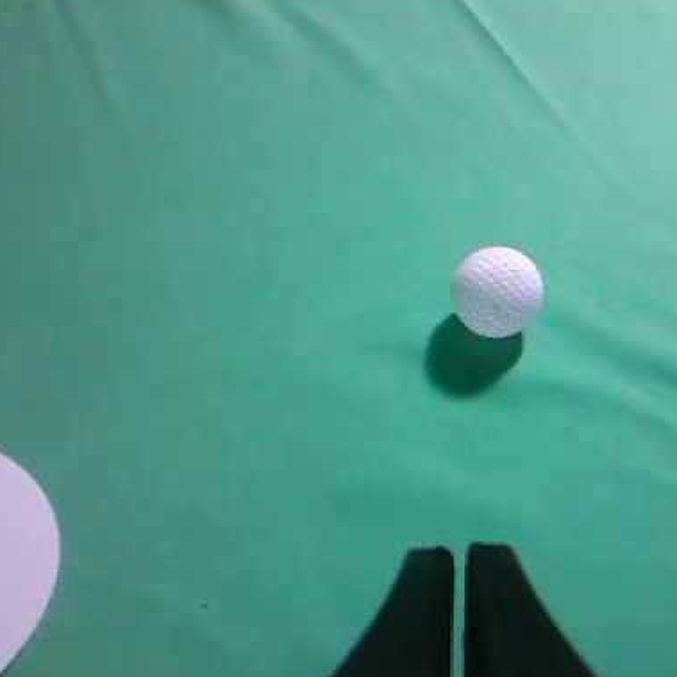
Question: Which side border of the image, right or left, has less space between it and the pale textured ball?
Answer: right

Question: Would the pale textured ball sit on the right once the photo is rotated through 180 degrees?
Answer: no

